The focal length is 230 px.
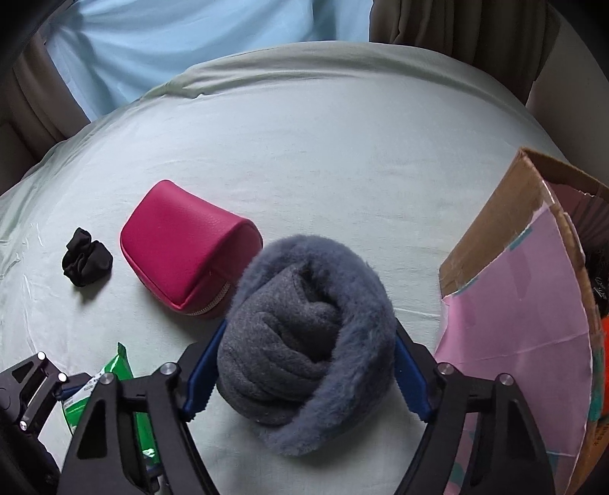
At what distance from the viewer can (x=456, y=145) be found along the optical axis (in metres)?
0.19

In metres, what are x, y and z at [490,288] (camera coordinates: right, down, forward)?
(0.075, 0.011, 0.074)

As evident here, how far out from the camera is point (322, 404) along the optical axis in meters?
0.07

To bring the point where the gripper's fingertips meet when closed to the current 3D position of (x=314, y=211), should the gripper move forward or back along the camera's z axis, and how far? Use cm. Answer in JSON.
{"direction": "forward", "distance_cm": 3.6}

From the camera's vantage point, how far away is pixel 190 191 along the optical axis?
19.0cm

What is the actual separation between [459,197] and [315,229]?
0.418 feet

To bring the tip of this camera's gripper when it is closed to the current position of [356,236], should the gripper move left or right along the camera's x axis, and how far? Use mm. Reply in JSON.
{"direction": "right", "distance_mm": 32}

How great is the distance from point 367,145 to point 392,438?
0.23 metres

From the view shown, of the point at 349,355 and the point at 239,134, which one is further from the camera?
the point at 239,134

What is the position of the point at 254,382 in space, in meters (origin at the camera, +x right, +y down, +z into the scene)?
(-0.019, 0.045, 0.077)

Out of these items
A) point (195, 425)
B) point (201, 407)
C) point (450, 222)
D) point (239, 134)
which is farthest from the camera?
point (239, 134)

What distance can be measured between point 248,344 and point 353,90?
0.34 meters

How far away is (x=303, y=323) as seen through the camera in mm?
81

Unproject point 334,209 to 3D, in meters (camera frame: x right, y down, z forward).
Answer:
(0.021, -0.037, 0.164)

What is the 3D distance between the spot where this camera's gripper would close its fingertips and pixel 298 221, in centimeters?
7.2

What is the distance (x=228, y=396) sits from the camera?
0.08 metres

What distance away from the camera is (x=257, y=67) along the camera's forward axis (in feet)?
1.01

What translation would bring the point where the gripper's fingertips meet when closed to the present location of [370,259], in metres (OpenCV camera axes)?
(0.039, -0.037, 0.014)

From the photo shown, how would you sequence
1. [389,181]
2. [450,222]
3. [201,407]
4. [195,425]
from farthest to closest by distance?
[389,181]
[450,222]
[195,425]
[201,407]

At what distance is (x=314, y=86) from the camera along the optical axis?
0.897ft

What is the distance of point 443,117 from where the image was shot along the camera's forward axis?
0.730 ft

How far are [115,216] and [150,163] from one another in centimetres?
8.3

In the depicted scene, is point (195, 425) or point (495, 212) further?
point (195, 425)

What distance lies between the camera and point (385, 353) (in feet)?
0.27

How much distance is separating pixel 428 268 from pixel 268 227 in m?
0.11

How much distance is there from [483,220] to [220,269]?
13.1 centimetres

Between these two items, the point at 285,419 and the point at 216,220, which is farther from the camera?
the point at 216,220
